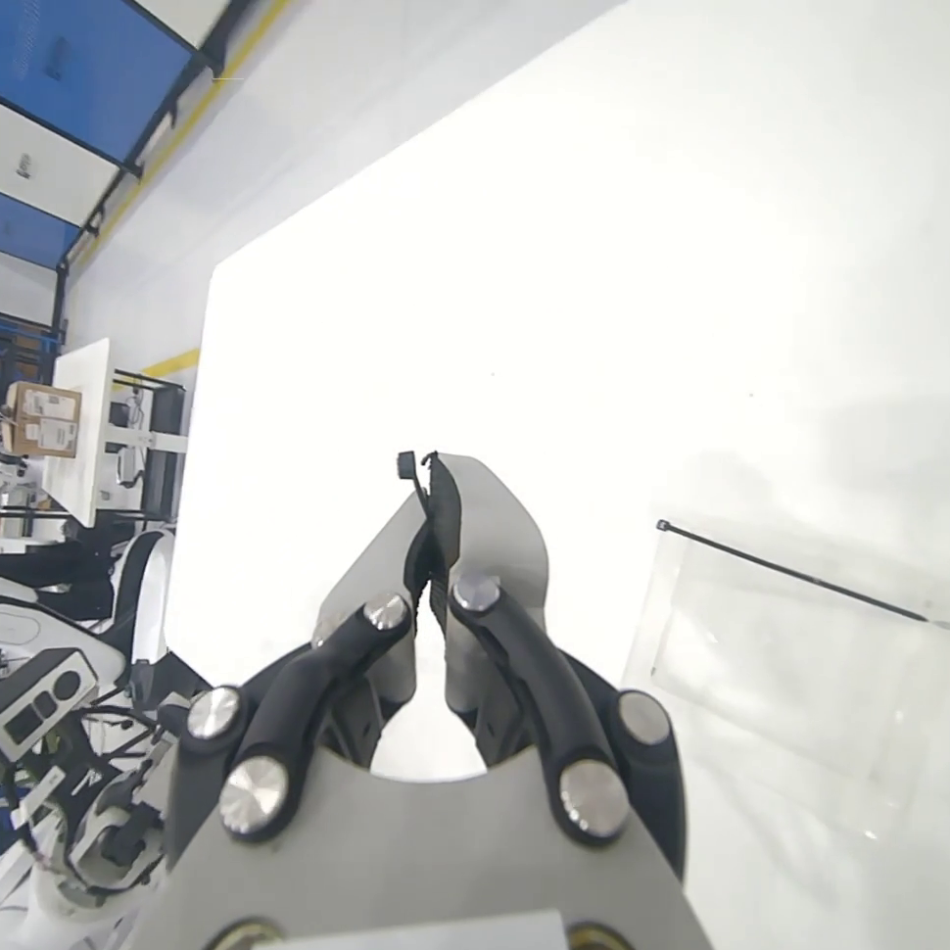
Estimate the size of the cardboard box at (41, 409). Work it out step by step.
Physical size ≈ 23.2 cm
Opposite edges: (38, 456), (44, 384)
Apparent size = √((44 − 38)² + (456 − 384)²) = 72 px
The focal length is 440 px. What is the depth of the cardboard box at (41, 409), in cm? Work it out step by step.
Depth = focal length × physical size ÷ apparent size = 440 × 23.2 ÷ 72 = 141.8 cm
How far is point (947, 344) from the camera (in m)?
0.172
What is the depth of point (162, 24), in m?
2.227
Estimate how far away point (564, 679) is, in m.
0.069
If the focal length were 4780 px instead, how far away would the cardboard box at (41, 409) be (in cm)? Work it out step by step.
Depth = focal length × physical size ÷ apparent size = 4780 × 23.2 ÷ 72 = 1540.2 cm
